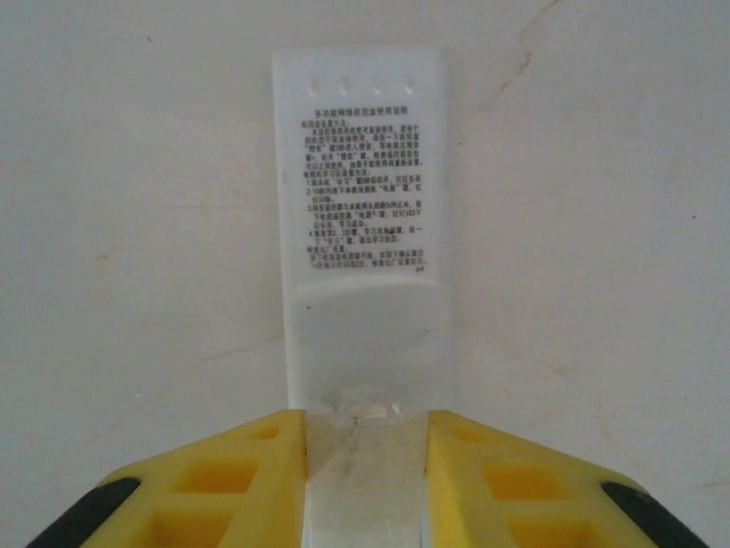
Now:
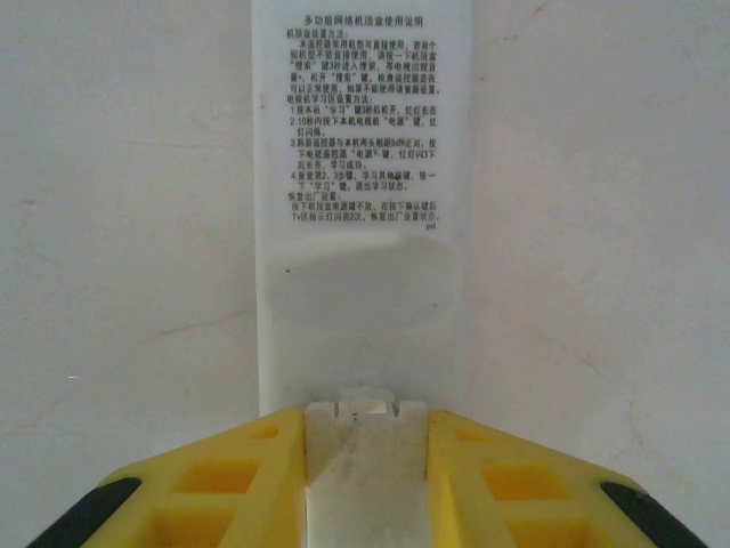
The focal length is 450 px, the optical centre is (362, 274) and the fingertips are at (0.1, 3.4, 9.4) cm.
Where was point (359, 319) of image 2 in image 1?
[365, 343]
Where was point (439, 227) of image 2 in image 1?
[427, 269]
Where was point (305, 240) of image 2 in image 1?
[321, 283]
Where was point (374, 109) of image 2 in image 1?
[372, 179]
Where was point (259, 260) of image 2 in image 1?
[286, 300]
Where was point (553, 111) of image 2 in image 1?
[520, 166]
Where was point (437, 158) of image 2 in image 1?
[423, 215]
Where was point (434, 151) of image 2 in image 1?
[420, 210]
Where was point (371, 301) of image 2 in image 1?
[375, 329]
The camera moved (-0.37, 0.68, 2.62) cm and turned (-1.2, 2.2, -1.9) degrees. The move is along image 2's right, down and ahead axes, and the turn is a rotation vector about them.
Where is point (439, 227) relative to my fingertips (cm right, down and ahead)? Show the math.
In image 1: (427, 269)
Lens distortion: small
With the camera's turn undone = (427, 269) rotated by (1.2, -2.2, 1.9) degrees = (410, 261)
Parallax in y = 261 − 227 = 34 px
Pixels from centre = 261 − 274 = -13 px
Depth = (focal length × move down − pixels from centre × move ahead) ÷ parallax = (450 × 0.68 − (-13) × 2.62) ÷ 34 = (306 − (-34.06)) ÷ 34 = 340.06 ÷ 34 = 10.0 cm
Right of the camera = (x − centre x) × depth ÷ focal length = (439 − 362) × 10.0 ÷ 450 = 1.7 cm
Down from the camera = (y − centre y) × depth ÷ focal length = (227 − 274) × 10.0 ÷ 450 = -1.0 cm
From the fingertips = (right, down, depth) − fingertips = (1.7, -1.0, 10.0) − (0.1, 3.4, 9.4) = (1.6, -4.4, 0.6) cm
Would the fingertips close on that exact spot? no
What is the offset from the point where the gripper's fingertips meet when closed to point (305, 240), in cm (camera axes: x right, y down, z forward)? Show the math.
In image 1: (321, 283)
Lens distortion: small
With the camera's turn undone = (321, 283) rotated by (1.2, -2.2, 1.9) degrees = (303, 272)
Parallax in y = 272 − 240 = 32 px
Pixels from centre = 272 − 274 = -2 px
Depth = (focal length × move down − pixels from centre × move ahead) ÷ parallax = (450 × 0.68 − (-2) × 2.62) ÷ 32 = (306 − (-5.24)) ÷ 32 = 311.24 ÷ 32 = 9.7 cm
Right of the camera = (x − centre x) × depth ÷ focal length = (305 − 362) × 9.7 ÷ 450 = -1.2 cm
Down from the camera = (y − centre y) × depth ÷ focal length = (240 − 274) × 9.7 ÷ 450 = -0.7 cm
From the fingertips = (right, down, depth) − fingertips = (-1.2, -0.7, 9.7) − (0.1, 3.4, 9.4) = (-1.3, -4.1, 0.3) cm
Would the fingertips close on that exact spot? no
